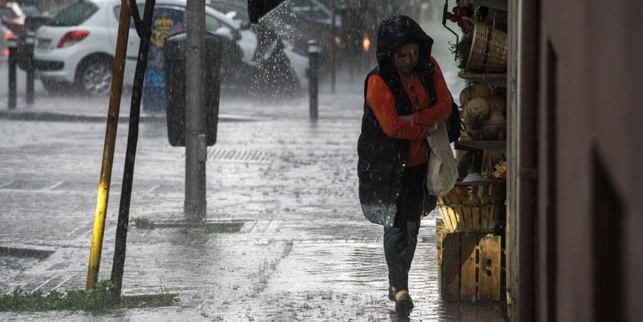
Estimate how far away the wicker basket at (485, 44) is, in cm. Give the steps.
Edge pixels: (482, 23), (482, 73)
Physical size ≈ 27.5 cm
Size in the image = 73 - 23 = 50 px
Focal length ≈ 2080 px
Depth = focal length · physical size / size in the image = 2080 · 27.5 / 50 = 1144.0 cm
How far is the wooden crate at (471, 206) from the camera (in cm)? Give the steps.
Edge pixels: (437, 204), (504, 204)
Physical size ≈ 37.1 cm
Size in the image = 504 - 437 = 67 px
Depth = focal length · physical size / size in the image = 2080 · 37.1 / 67 = 1151.8 cm
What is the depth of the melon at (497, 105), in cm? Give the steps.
Edge pixels: (487, 101), (506, 101)
Physical size ≈ 11.0 cm
Size in the image = 506 - 487 = 19 px
Depth = focal length · physical size / size in the image = 2080 · 11.0 / 19 = 1204.2 cm
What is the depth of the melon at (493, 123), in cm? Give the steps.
Edge pixels: (493, 110), (493, 140)
Physical size ≈ 16.5 cm
Size in the image = 140 - 110 = 30 px
Depth = focal length · physical size / size in the image = 2080 · 16.5 / 30 = 1144.0 cm
